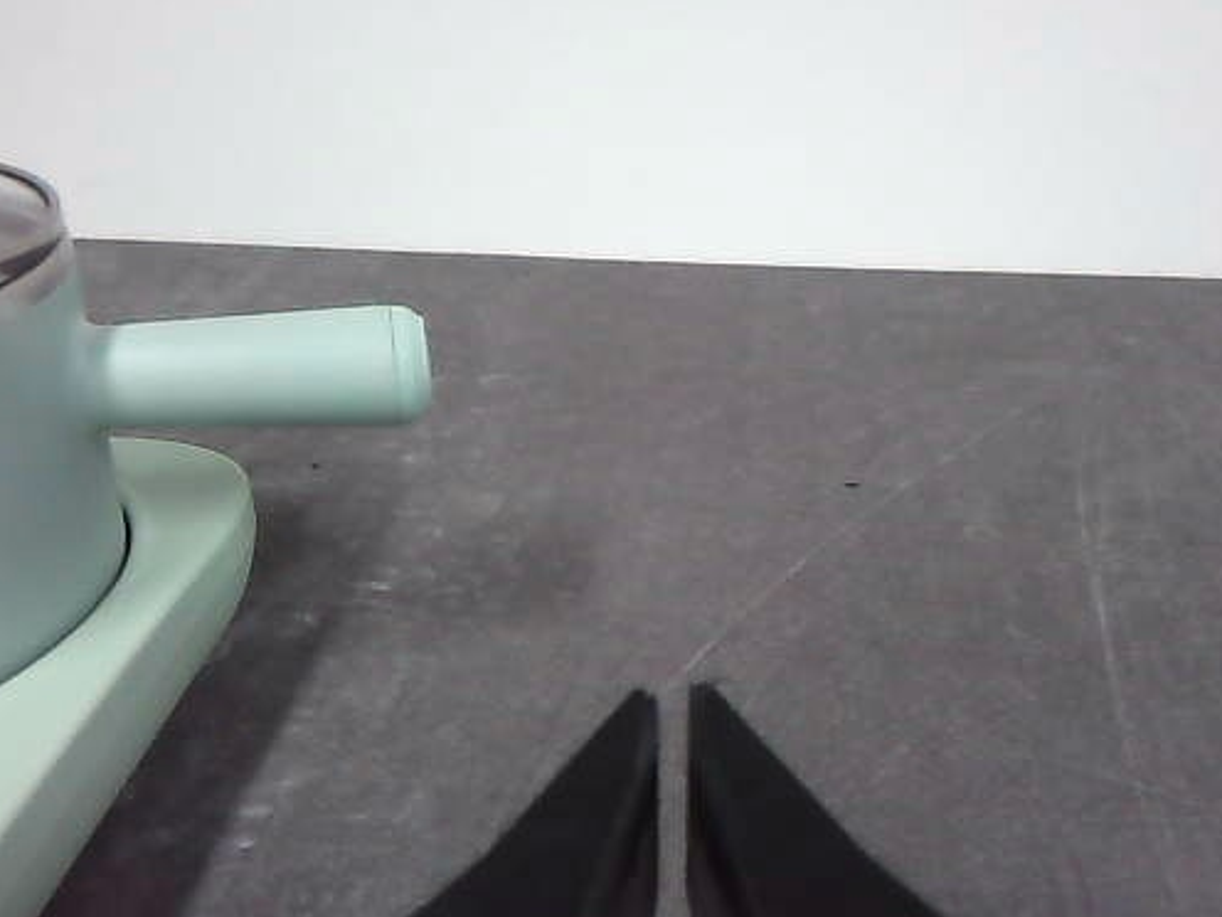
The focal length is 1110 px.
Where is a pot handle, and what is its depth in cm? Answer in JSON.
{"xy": [343, 363], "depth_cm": 28.0}
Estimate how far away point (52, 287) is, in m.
0.259
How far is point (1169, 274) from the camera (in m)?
0.726
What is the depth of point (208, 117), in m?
0.695
